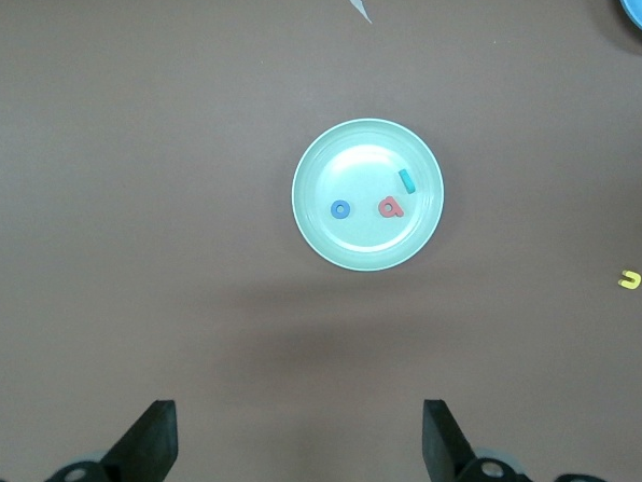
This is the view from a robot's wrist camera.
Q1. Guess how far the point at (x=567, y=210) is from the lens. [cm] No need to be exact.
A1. 56cm

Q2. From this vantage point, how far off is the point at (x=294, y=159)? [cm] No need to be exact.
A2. 56cm

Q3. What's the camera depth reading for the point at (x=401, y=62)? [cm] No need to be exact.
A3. 54cm

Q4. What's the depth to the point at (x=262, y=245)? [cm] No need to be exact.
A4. 58cm

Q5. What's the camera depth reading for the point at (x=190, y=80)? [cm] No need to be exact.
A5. 56cm

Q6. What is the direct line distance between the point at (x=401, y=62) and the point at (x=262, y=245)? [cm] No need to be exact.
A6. 30cm

